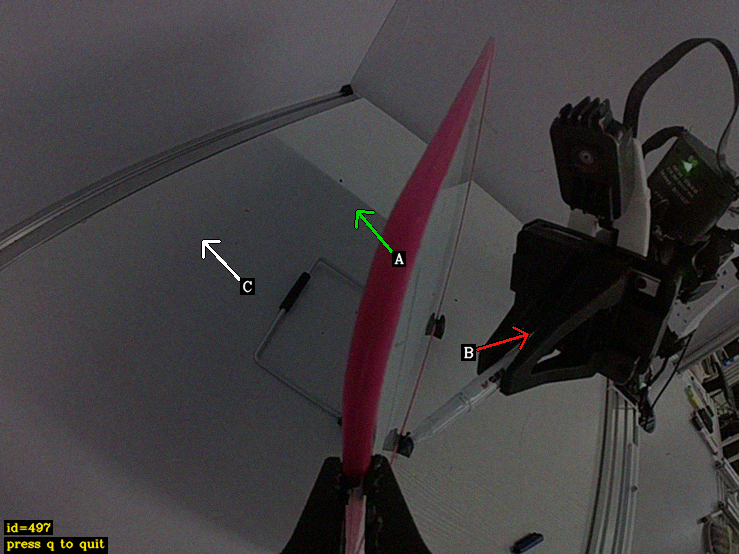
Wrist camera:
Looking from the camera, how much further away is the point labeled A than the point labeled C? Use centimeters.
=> Roughly 14.7 cm.
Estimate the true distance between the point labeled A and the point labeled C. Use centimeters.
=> The distance is about 22.6 cm.
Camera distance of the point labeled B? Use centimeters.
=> Depth: 17.2 cm.
